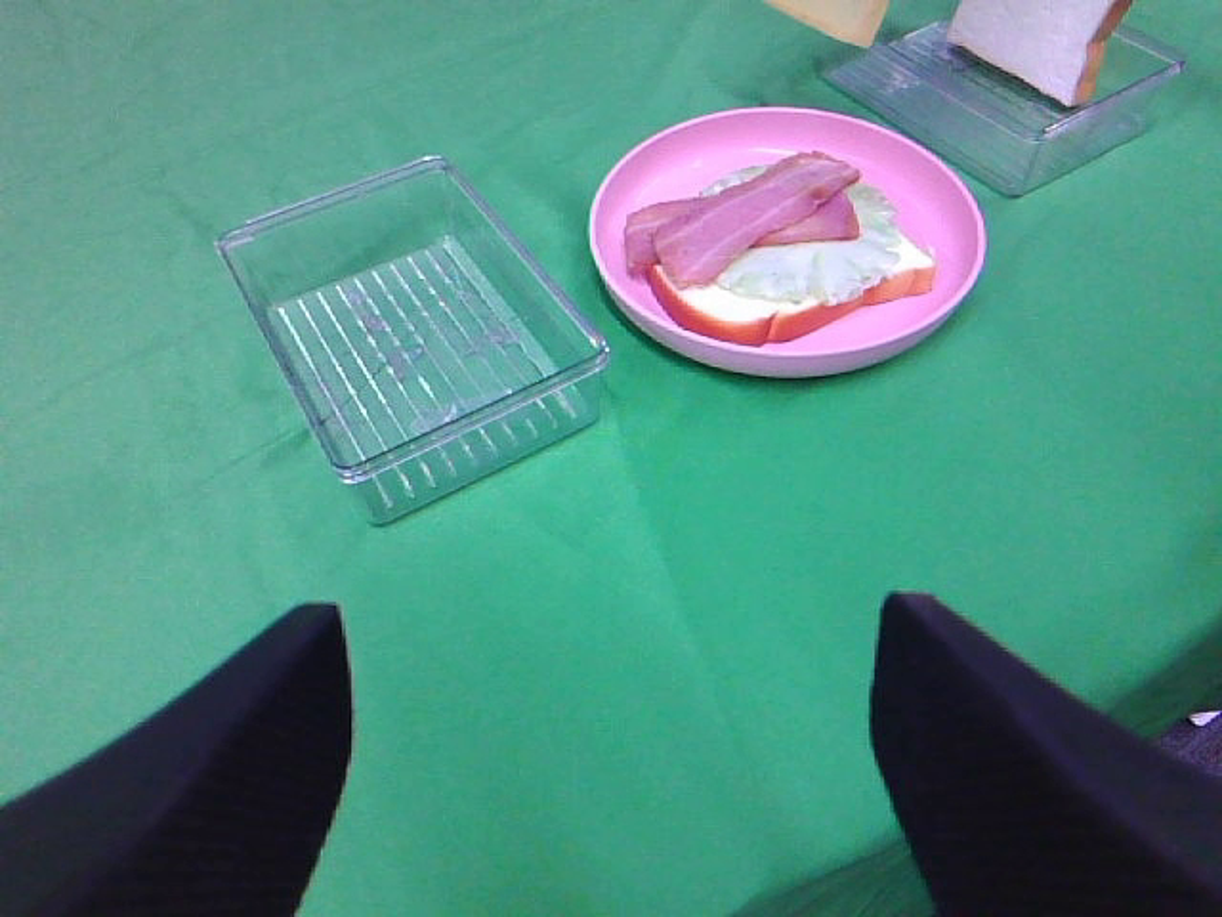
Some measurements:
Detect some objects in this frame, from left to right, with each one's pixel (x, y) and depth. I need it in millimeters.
clear plastic tray: [424, 350], 502 mm
bacon slice: [694, 247], 502 mm
bread slice: [711, 310], 483 mm
bacon slice: [835, 218], 508 mm
pink plate: [938, 211], 531 mm
clear plastic tray: [988, 123], 558 mm

